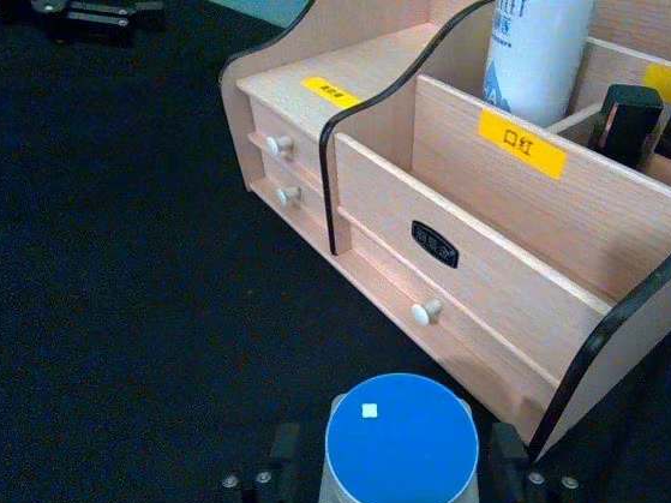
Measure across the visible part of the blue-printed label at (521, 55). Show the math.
True size ≈ 4.3 cm
Edges: (489, 50), (579, 65)
Size in pixels = sqrt((579 - 489)^2 + (65 - 50)^2) = 91 px
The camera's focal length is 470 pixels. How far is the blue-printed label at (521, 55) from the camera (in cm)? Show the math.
Distance = focal length * true size / size in pixels = 470 * 4.3 / 91 = 22.2 cm
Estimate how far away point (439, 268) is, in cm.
22.2
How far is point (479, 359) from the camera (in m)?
0.24
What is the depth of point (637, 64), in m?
0.22
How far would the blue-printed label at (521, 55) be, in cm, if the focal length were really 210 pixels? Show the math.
Distance = focal length * true size / size in pixels = 210 * 4.3 / 91 = 9.9 cm
